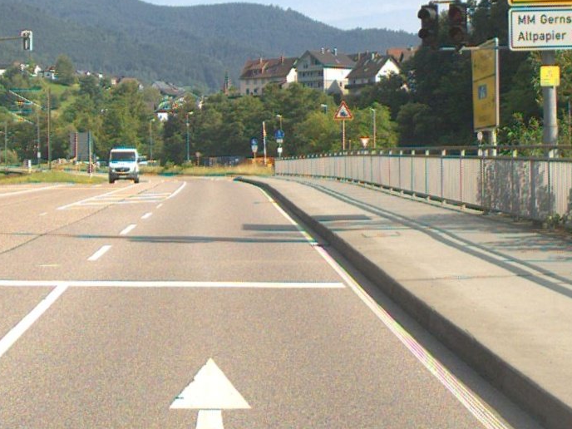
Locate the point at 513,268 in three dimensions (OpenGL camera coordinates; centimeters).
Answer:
(246, -55, -1475)

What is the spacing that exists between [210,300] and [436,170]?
1711 cm

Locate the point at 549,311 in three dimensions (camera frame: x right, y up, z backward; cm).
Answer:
(216, -75, -1123)

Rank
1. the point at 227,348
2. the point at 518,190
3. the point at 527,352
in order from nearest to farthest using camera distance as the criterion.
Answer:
the point at 527,352 < the point at 227,348 < the point at 518,190

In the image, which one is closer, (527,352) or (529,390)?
(529,390)

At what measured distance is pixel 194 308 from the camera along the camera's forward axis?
13072 millimetres

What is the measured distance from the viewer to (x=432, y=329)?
11.7 metres

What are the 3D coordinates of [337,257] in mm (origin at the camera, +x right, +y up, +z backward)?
(735, -574, -19150)

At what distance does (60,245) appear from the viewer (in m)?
21.6

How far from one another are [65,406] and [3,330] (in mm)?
3359

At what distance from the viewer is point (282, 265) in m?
17.9

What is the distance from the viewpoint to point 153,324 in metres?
12.0

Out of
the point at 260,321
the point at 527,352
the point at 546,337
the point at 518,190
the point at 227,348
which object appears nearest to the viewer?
the point at 527,352

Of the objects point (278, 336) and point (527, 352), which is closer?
point (527, 352)

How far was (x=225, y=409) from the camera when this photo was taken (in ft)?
26.6

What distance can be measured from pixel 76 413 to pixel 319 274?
8.69 m

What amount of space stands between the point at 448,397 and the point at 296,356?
1894 mm

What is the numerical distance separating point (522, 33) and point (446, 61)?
1.23 metres

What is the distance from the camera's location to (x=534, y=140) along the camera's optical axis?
81.1 feet

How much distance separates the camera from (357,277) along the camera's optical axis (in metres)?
16.4

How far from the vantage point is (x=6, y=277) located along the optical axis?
1613 cm

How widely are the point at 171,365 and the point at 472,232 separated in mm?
11206

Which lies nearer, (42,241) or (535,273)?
(535,273)
